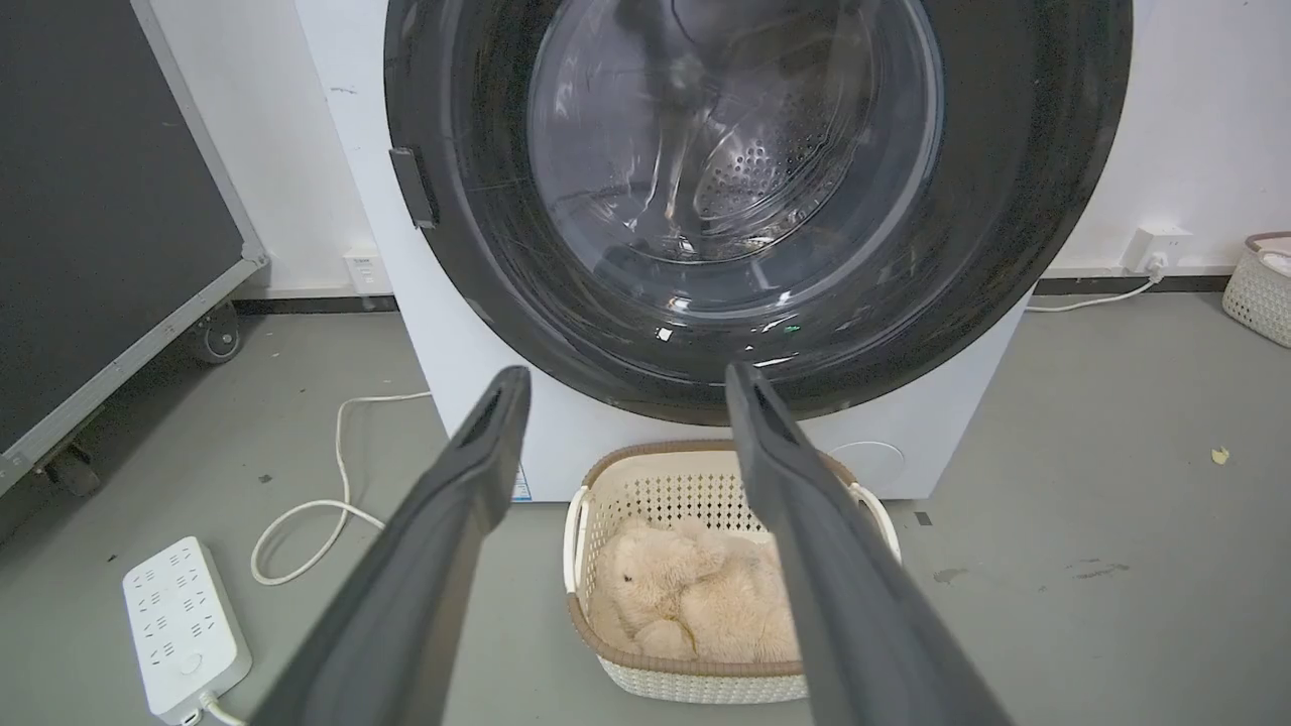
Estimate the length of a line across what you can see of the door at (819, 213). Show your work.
Actual span ≈ 48.2 cm
Edges: (409, 213), (1081, 213)
Span in the image = 1081 - 409 = 672 px
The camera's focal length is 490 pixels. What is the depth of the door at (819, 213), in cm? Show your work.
Depth = focal length * actual span / span in the image = 490 * 48.2 / 672 = 35.1 cm
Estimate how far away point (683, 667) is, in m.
0.387
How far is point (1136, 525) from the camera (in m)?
0.615
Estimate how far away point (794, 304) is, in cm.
44.9
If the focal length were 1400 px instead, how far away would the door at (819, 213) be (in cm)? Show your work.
Depth = focal length * actual span / span in the image = 1400 * 48.2 / 672 = 100.4 cm
